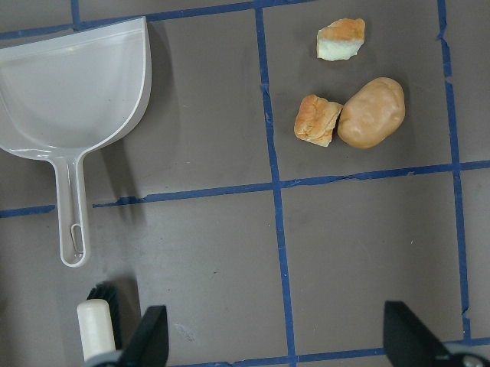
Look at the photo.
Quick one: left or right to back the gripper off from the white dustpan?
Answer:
right
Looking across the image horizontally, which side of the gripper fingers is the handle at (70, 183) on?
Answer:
left
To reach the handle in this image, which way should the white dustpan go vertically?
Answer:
down
